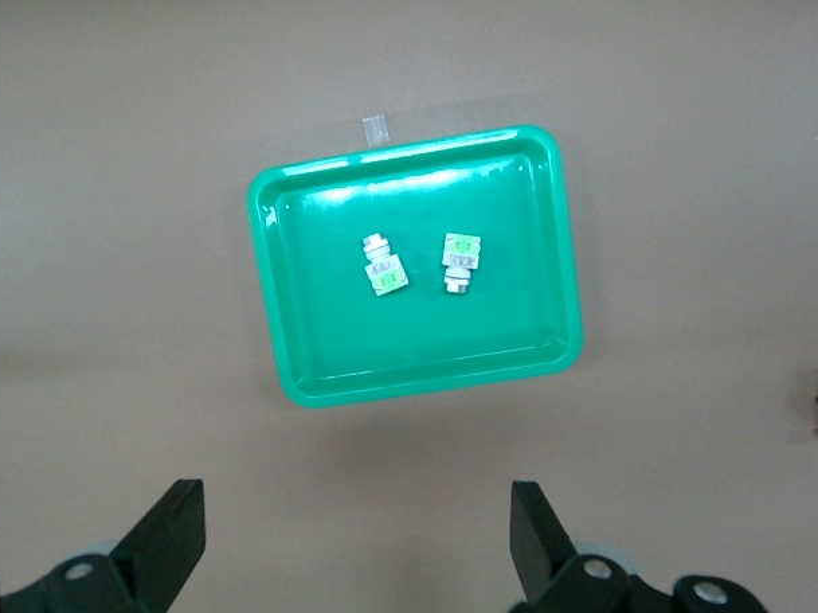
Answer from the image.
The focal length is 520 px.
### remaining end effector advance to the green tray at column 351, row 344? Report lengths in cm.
About 43.6cm.

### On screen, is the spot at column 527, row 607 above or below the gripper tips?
The spot at column 527, row 607 appears below the gripper tips in the image.

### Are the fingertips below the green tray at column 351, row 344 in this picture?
Yes.

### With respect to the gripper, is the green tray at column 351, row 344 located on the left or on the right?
Left for the green tray at column 351, row 344.

